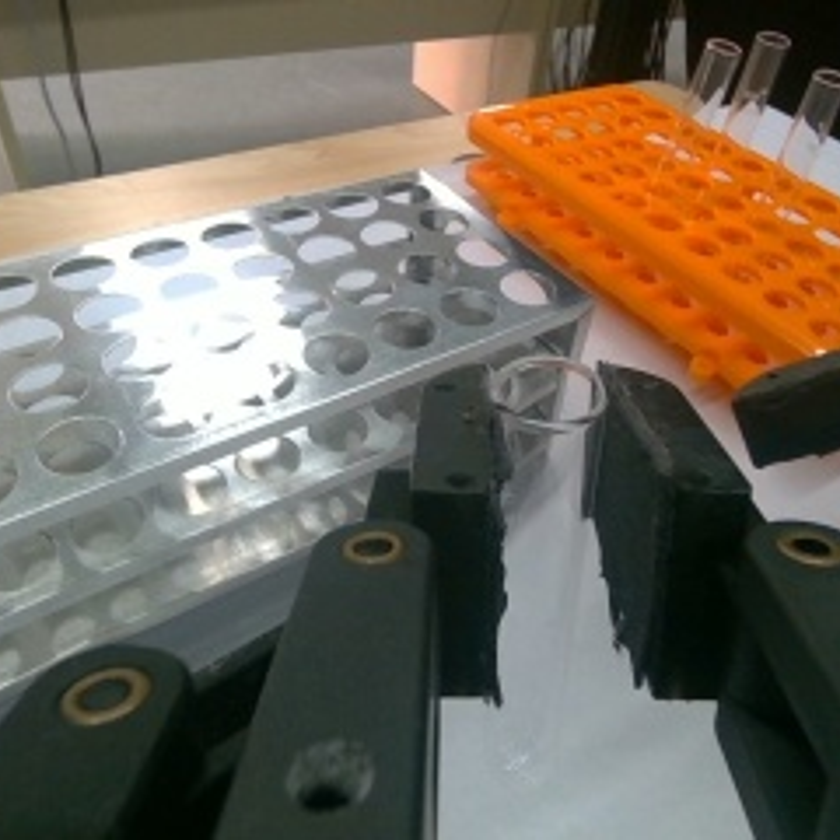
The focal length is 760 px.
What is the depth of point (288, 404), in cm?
19.9
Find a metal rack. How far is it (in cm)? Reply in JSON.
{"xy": [124, 400], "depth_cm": 19.2}
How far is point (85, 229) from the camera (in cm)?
41.0
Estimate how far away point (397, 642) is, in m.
0.061
